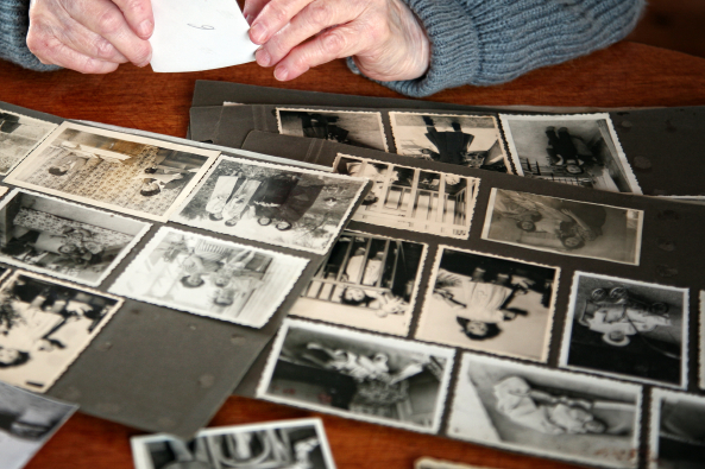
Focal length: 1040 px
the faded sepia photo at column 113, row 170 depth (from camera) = 53 centimeters
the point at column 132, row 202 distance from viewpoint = 51 centimeters
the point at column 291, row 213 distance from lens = 50 centimeters
